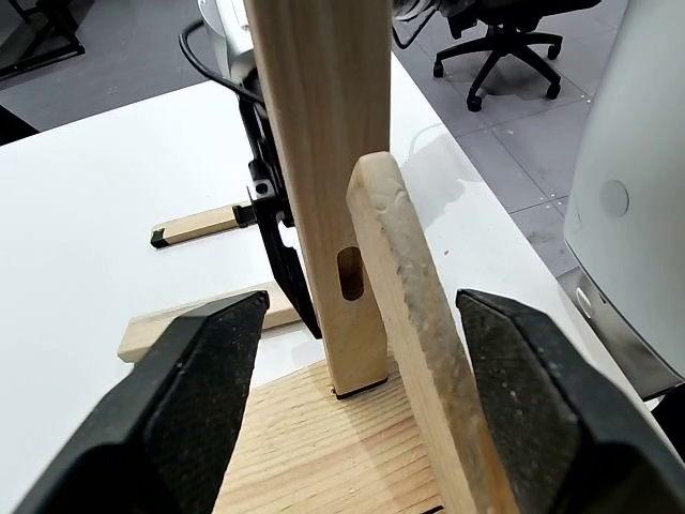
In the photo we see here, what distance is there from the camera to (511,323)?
68mm

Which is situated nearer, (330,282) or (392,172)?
(392,172)

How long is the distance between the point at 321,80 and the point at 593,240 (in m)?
0.197

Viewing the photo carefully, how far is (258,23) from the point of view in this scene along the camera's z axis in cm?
8.7

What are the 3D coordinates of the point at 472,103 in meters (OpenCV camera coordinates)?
(0.514, -0.741, 1.383)

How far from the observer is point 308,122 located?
0.351ft

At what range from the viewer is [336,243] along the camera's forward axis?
139mm

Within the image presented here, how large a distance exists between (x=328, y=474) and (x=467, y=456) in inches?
5.32

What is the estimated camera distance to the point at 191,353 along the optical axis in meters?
0.062

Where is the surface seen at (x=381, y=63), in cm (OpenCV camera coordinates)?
(0.9, -6.7, 10.1)

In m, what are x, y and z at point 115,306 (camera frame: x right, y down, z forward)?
(-0.220, 0.027, 0.303)

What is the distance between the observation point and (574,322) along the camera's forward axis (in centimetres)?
24.7

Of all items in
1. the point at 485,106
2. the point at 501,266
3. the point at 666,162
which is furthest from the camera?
the point at 485,106

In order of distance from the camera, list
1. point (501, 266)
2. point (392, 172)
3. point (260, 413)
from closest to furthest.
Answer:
point (392, 172) → point (260, 413) → point (501, 266)

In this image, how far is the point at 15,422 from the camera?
0.832ft

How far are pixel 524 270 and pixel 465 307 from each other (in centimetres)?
22.3

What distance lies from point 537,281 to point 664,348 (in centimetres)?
9.9

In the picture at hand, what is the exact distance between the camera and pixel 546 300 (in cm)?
25.9

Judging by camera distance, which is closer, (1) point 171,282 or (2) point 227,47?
(2) point 227,47

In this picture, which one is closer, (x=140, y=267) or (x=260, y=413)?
(x=260, y=413)

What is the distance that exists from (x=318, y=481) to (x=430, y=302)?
0.503ft

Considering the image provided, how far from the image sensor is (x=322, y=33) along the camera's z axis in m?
0.092

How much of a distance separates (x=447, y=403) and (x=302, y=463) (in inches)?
5.63
